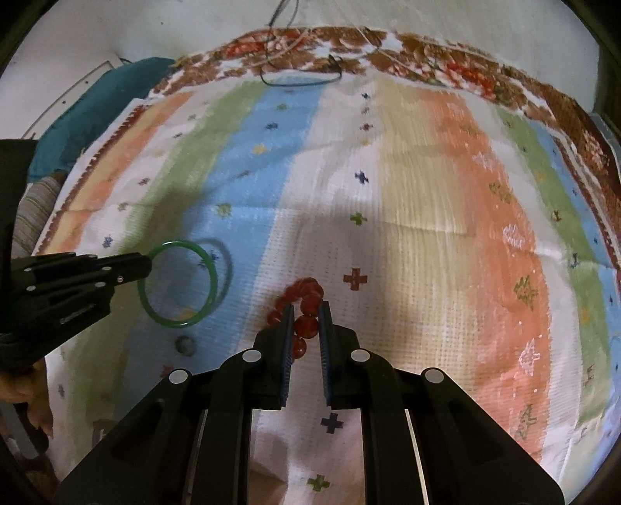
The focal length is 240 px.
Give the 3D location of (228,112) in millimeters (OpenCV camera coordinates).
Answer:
(-151, -261, 367)

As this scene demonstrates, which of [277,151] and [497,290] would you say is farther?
[277,151]

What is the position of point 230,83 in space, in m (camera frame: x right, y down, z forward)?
(-0.194, -0.418, 0.453)

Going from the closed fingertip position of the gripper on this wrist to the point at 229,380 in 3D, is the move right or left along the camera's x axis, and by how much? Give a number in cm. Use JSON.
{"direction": "left", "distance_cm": 2.6}

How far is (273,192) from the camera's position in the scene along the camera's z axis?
0.819ft

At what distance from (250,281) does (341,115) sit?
28.4 cm

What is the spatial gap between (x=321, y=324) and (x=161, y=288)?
0.628 feet

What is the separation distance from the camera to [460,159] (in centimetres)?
26.4

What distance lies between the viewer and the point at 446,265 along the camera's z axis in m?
0.19

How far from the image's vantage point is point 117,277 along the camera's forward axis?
0.12m

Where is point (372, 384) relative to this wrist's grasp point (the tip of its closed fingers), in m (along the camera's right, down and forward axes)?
(0.018, 0.004, -0.065)

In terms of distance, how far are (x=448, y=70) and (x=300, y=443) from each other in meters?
0.77

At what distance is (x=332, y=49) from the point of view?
1.588 ft

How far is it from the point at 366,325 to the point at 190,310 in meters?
0.15

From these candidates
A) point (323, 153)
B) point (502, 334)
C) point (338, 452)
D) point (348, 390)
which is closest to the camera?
point (348, 390)

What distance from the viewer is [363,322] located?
17.7 cm

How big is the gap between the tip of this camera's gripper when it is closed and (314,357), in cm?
5.6

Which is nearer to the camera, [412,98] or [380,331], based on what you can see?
[380,331]

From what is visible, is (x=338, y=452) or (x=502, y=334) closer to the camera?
(x=338, y=452)

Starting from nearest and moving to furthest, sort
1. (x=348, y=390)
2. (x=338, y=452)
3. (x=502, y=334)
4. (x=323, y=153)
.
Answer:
1. (x=348, y=390)
2. (x=338, y=452)
3. (x=502, y=334)
4. (x=323, y=153)

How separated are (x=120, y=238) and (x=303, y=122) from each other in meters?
0.31

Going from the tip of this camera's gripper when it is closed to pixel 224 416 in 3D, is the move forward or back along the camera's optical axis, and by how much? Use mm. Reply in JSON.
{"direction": "back", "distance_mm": 79}

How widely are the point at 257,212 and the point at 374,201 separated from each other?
12.0cm

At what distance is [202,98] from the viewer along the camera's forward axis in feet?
1.40

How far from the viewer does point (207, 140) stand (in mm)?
329

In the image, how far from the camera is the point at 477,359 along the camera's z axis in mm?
149

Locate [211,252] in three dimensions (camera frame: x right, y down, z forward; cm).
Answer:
(-9.8, -0.2, 22.4)
